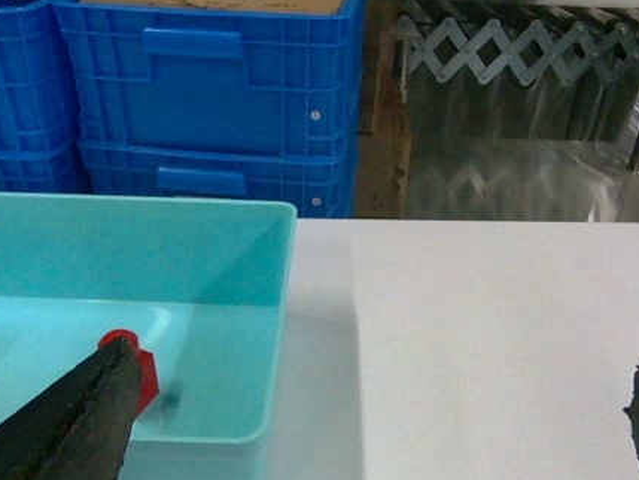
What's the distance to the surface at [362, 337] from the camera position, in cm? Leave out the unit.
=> 49.2
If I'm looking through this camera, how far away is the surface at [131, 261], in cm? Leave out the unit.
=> 49.5
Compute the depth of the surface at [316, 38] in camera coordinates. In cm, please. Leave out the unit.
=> 61.8
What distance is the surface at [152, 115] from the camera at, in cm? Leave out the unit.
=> 68.0
